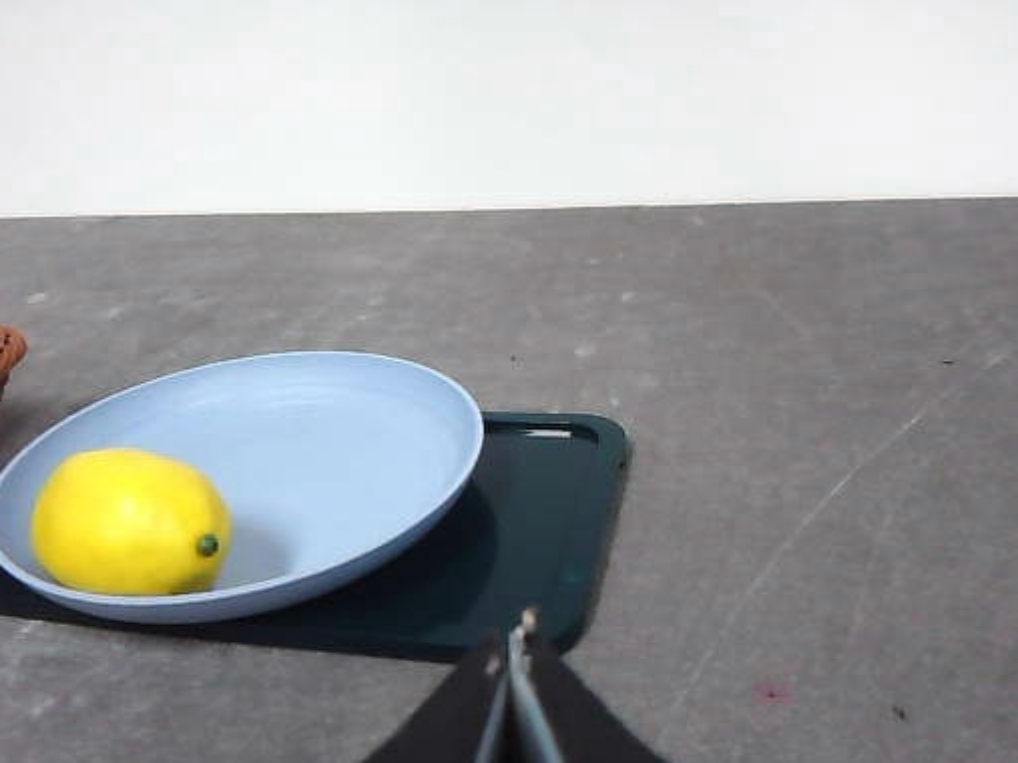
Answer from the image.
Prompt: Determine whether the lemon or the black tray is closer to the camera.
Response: The lemon.

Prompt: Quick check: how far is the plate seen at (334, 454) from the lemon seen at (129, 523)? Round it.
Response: 0.12 meters.

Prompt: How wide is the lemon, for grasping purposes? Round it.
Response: 0.07 meters.

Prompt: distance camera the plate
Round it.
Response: 0.41 meters.

